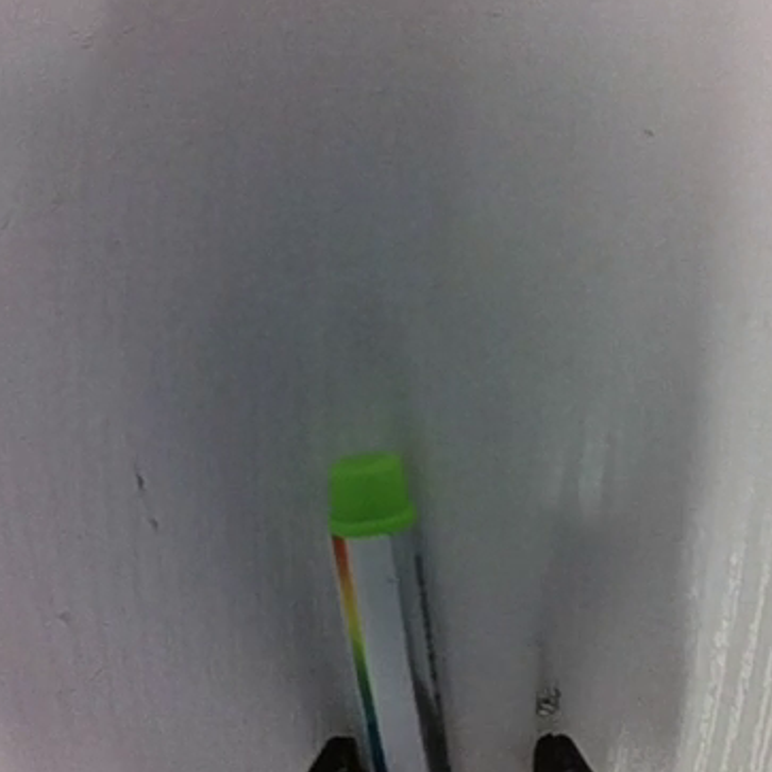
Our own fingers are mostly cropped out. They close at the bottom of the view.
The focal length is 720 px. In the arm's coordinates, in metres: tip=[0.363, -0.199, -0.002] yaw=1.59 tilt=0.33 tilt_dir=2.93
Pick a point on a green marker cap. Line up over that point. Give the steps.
Green marker cap: pixel (371, 498)
Where the gripper would land: (460, 758)
Gap right in the image ~ -0.010 m
Gap up in the image ~ 0.040 m
Image right, in the arm's axes = (cos(yaw), sin(yaw)) = (cos(1.59), sin(1.59)) = (-0.019, 1.000)
Image up, in the arm's axes = (-sin(yaw), cos(yaw)) = (-1.000, -0.019)
Move = gap right * image right + gap up * image up = -0.010 * (-0.019, 1.000) + 0.040 * (-1.000, -0.019) = (-0.040, -0.011) m
New position = tip + move = (0.363, -0.199) + (-0.040, -0.011) = (0.323, -0.210) m
Distance to move = sqrt((-0.040)**2 + (-0.011)**2) = 0.041 m
Already lined up (within 0.02 m)? 0.041 >= 0.02, so no
